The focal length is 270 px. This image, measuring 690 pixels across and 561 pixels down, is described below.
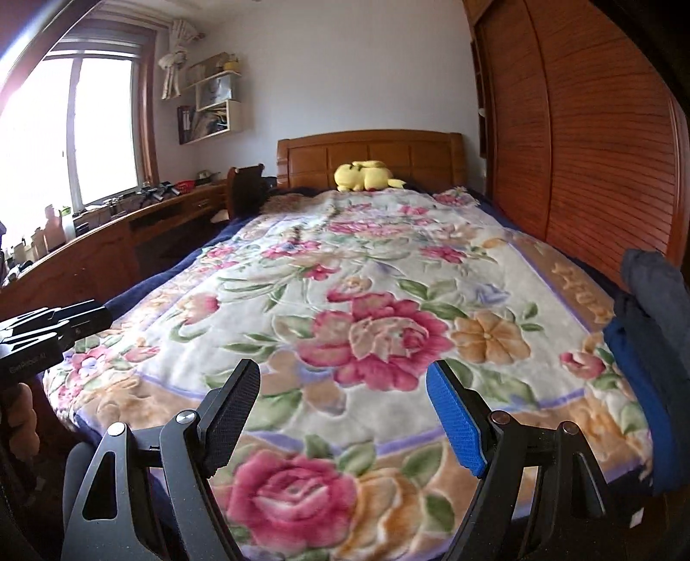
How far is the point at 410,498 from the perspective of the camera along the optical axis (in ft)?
0.643

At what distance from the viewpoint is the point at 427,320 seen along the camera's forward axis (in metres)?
0.490

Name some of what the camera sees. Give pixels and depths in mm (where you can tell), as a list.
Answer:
- desk (112, 242)
- yellow plush toy (365, 176): 1592 mm

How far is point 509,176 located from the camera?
3.792 feet

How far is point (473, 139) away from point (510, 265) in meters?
1.577

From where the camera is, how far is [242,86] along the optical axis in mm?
1632

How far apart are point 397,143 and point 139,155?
195.0 cm

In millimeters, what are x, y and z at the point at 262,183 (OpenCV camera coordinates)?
(-555, -754, 1686)

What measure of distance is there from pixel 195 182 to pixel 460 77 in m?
2.320

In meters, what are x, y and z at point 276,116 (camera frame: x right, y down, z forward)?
(-0.535, -1.411, 1.759)

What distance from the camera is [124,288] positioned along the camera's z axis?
1037 mm

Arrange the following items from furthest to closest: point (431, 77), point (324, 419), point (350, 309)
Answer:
1. point (431, 77)
2. point (350, 309)
3. point (324, 419)

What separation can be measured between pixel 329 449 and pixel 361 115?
2077 millimetres

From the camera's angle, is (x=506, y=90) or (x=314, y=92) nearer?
(x=506, y=90)

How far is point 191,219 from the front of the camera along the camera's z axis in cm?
153.6

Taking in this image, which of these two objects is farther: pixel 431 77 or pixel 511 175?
pixel 431 77

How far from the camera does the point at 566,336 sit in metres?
0.359

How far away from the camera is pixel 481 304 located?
51.4 cm
